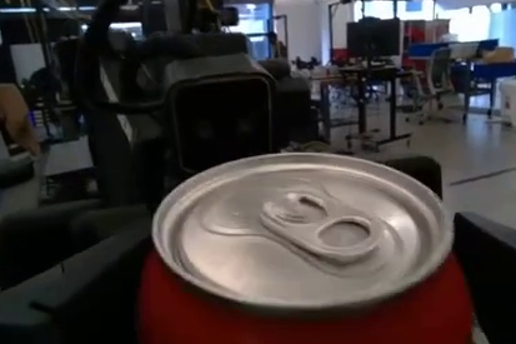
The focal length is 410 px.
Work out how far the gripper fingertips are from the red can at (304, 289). 0.039 metres
